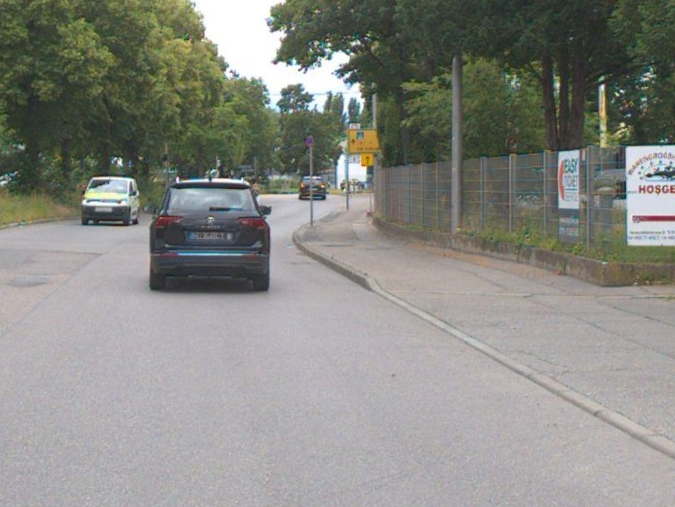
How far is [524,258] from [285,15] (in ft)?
67.2

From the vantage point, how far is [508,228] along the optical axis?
87.3ft

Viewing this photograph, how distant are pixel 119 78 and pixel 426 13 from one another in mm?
35429

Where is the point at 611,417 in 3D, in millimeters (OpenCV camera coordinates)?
(1848, 1046, 10115)

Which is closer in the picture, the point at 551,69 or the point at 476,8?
the point at 476,8

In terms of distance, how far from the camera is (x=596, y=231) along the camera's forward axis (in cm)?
2099

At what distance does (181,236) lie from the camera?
20.7 metres

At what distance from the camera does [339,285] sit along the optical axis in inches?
946

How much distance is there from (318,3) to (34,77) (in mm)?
19481

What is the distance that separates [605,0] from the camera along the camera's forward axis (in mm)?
27066

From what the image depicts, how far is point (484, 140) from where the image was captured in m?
33.2

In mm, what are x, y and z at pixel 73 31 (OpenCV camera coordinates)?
(-10742, -8584, 58686)

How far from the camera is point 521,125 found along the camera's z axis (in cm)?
3385

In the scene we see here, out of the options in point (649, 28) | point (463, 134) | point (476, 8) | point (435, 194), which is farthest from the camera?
point (435, 194)

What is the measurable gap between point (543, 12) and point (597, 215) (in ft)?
26.1

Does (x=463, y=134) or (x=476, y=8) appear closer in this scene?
(x=476, y=8)

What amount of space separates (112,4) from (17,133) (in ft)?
26.2

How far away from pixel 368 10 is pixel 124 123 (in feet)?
119

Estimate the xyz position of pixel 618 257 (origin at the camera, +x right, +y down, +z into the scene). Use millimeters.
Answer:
(3758, 42, 20031)

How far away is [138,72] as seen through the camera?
6269cm

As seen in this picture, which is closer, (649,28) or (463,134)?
(649,28)

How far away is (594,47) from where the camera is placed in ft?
92.0

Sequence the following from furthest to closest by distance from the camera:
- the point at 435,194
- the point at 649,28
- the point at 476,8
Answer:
the point at 435,194, the point at 476,8, the point at 649,28
